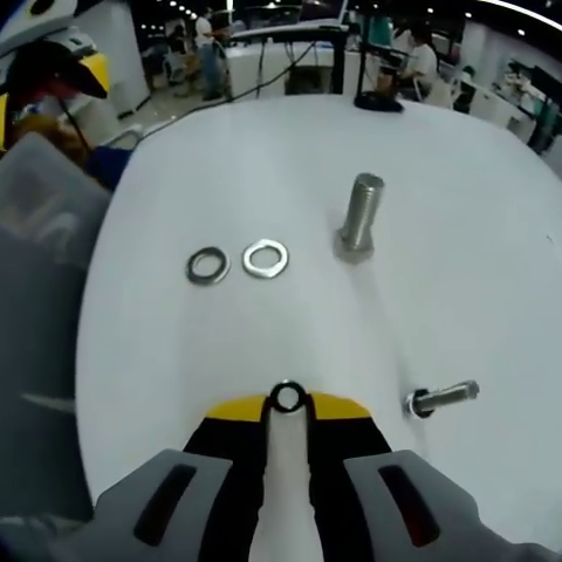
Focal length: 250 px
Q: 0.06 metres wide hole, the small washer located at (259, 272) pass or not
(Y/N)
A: Y
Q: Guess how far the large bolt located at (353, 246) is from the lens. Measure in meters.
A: 0.172 metres
